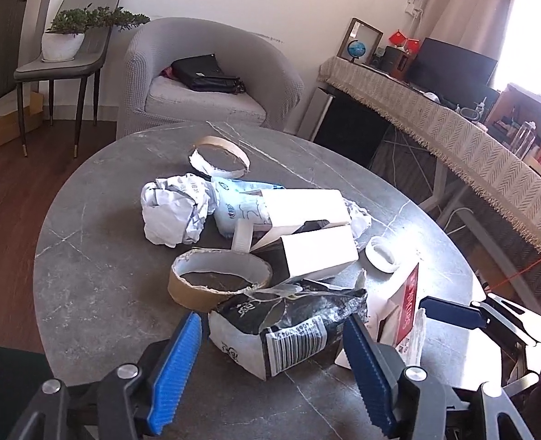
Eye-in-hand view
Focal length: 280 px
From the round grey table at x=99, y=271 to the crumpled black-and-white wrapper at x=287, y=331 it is 0.121 m.
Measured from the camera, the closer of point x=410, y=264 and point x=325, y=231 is point x=325, y=231.
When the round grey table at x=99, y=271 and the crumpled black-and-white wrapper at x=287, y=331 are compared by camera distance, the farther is the round grey table.
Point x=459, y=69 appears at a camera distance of 1.119 m.
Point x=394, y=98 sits 1.073 m from the camera.
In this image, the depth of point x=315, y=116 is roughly 1.575 m.
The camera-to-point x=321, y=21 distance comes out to 1.362 m.
